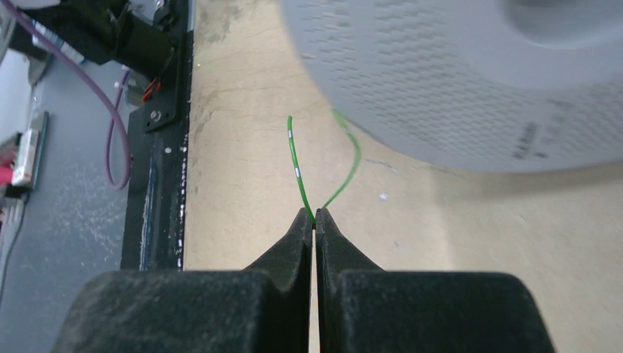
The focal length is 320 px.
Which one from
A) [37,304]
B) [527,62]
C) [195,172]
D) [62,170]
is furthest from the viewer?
[62,170]

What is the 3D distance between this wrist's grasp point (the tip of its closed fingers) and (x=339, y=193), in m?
0.107

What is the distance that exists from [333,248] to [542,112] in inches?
3.70

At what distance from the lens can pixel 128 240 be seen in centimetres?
39.4

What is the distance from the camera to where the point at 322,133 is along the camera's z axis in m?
0.276

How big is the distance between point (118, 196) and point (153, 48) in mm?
200

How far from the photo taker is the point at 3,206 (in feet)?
2.092

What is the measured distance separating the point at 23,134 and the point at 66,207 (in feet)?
0.908

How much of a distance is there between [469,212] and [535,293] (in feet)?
0.182

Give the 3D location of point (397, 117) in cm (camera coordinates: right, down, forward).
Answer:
(3.3, -2.6, 13.0)

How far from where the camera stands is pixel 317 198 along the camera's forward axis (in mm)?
265

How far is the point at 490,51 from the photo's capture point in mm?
103

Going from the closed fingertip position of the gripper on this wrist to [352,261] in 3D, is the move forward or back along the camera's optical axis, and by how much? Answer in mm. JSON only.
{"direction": "back", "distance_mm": 65}

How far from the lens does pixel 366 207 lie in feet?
0.790

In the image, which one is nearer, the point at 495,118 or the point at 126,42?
the point at 495,118

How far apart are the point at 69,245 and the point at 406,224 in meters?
0.511

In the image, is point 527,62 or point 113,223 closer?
point 527,62

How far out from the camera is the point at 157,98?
0.417 metres

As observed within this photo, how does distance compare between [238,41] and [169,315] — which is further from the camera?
[238,41]

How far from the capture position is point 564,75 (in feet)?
0.347

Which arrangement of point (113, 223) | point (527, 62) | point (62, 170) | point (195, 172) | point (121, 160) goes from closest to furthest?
1. point (527, 62)
2. point (195, 172)
3. point (113, 223)
4. point (121, 160)
5. point (62, 170)

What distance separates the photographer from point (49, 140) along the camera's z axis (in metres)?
0.615

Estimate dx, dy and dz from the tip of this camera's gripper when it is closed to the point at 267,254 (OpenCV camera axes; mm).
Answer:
(-13, 6, -58)

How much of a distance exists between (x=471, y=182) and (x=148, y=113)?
1.310ft

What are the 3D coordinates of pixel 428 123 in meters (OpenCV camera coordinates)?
(0.045, -0.024, 0.129)

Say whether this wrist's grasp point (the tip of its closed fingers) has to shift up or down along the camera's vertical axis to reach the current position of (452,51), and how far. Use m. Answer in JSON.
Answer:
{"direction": "up", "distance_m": 0.058}

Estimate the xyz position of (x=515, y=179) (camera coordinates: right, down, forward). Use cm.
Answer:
(12.0, -0.1, 19.2)
